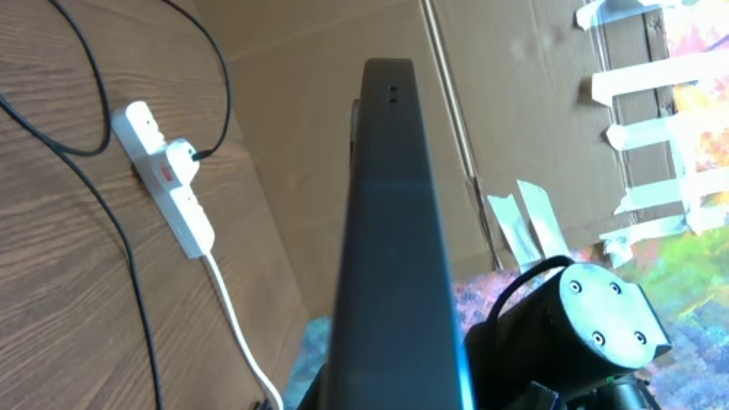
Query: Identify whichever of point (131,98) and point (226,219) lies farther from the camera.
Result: point (226,219)
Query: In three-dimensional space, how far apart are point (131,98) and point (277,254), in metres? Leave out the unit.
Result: 0.480
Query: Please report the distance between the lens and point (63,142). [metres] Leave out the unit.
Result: 0.448
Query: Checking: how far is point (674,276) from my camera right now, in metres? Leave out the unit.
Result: 1.056
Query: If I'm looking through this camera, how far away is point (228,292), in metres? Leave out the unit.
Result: 0.703
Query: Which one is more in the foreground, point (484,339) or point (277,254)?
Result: point (484,339)
